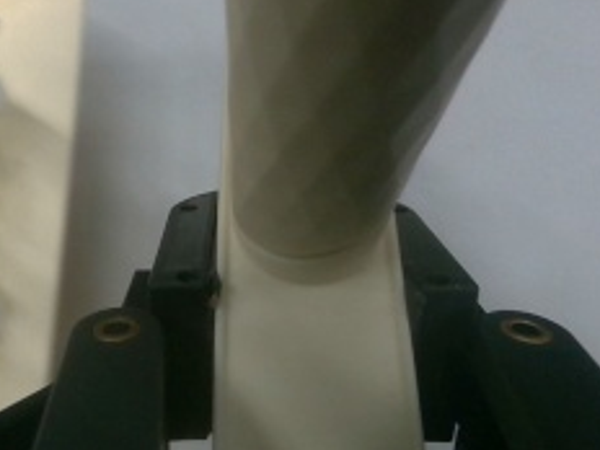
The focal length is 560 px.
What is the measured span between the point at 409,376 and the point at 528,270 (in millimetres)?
158

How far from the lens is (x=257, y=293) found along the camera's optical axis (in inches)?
3.26

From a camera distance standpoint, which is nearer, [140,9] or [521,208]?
[521,208]

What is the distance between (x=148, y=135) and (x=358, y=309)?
0.560 feet

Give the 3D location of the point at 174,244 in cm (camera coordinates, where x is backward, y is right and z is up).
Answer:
(-8.9, -2.0, -0.3)

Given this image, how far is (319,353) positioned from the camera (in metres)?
0.078

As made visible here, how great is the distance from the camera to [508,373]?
0.222 ft

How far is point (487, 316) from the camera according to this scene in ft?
0.256

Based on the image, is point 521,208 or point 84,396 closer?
point 84,396

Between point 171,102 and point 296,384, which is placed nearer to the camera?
point 296,384

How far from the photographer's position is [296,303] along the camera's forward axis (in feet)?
0.269

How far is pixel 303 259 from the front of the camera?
0.273ft

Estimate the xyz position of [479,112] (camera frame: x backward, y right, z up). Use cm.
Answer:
(-25.1, 7.6, 4.9)

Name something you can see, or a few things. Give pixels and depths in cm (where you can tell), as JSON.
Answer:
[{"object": "dustpan", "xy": [34, 68]}, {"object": "brush handle", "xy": [316, 329], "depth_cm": 8.0}]

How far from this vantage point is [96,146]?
224 mm

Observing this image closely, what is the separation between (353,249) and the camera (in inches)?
3.27

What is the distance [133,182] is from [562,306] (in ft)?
0.544

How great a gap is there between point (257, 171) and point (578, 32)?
10.34 inches
